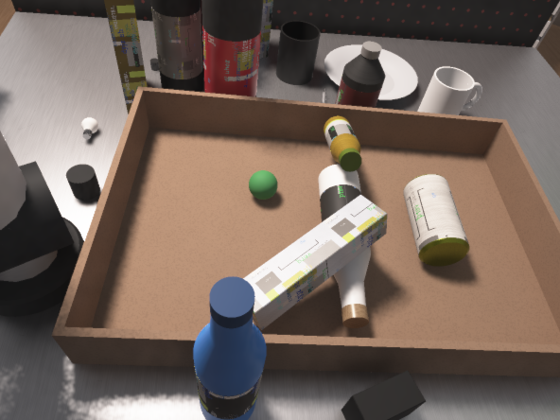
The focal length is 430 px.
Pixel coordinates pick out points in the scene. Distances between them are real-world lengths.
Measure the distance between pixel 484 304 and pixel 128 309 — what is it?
17.92 inches

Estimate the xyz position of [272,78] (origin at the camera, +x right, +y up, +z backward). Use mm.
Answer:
(-14, 260, -846)

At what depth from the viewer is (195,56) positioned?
2.378 ft

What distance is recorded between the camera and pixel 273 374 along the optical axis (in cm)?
48.1

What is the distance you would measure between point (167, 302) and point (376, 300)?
263 millimetres

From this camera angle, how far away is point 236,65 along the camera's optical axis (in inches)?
25.80

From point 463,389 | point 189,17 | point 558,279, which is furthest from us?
point 189,17

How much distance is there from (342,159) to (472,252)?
0.24 metres

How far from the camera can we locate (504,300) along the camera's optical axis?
1.874 feet

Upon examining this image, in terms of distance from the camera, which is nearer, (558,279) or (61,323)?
(61,323)

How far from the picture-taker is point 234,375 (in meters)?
0.33

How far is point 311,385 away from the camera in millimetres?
477

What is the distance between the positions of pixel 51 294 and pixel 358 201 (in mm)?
371

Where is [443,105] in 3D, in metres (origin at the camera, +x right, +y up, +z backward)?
(0.290, 0.186, -0.758)

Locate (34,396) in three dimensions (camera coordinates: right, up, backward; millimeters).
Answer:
(-252, -192, -442)

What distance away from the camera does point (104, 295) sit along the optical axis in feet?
1.70

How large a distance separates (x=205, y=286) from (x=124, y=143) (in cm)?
22.3

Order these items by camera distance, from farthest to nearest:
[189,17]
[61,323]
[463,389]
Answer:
1. [189,17]
2. [463,389]
3. [61,323]

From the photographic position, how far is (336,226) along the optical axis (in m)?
0.50

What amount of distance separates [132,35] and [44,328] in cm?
41.8

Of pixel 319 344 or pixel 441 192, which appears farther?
pixel 441 192

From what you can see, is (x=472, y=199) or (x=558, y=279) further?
(x=472, y=199)

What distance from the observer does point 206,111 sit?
688 mm
